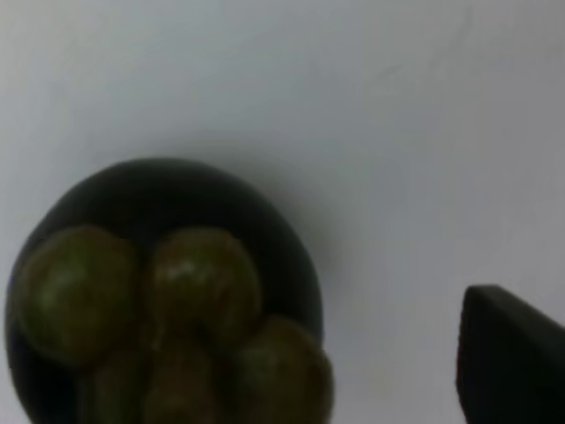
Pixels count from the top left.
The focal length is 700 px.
(1) What width must the gripper clear to close on the mangosteen at <166, 298> (centimetres)?
Solution: about 2.0 cm
